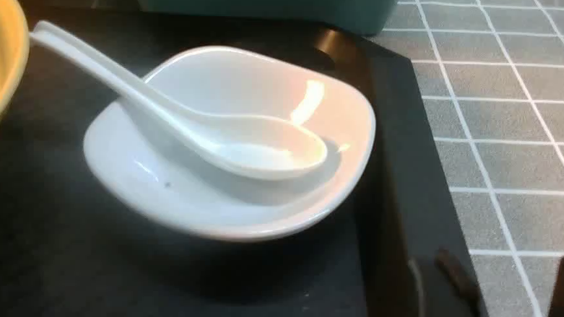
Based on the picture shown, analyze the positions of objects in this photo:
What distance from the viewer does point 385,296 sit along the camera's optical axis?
0.24 meters

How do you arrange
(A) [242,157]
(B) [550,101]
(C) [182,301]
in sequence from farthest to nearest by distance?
(B) [550,101], (A) [242,157], (C) [182,301]

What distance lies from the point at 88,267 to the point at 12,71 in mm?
88

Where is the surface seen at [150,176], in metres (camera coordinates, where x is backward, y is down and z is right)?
(-0.284, 0.009, -0.063)

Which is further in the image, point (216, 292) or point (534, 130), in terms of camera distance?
point (534, 130)

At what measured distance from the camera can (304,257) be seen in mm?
266

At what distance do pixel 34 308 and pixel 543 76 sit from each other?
0.32 m

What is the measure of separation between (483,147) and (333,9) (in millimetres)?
135

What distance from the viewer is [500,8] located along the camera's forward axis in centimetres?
44.5

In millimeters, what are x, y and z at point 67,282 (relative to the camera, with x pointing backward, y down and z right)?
(-250, 52, -90)

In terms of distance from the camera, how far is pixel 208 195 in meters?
0.28

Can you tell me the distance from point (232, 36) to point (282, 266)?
178mm

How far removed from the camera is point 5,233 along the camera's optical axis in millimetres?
268

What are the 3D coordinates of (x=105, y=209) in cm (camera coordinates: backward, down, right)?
(-28.0, 2.4, -8.3)

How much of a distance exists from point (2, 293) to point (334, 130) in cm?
16.6

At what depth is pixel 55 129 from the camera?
0.32 meters

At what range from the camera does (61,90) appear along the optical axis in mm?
342

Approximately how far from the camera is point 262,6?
1.268ft

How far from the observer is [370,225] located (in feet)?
0.89

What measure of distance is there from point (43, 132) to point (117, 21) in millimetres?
101

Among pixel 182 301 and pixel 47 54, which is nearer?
pixel 182 301

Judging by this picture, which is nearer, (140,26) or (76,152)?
(76,152)

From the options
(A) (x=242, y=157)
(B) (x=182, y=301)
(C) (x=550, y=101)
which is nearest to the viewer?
(B) (x=182, y=301)
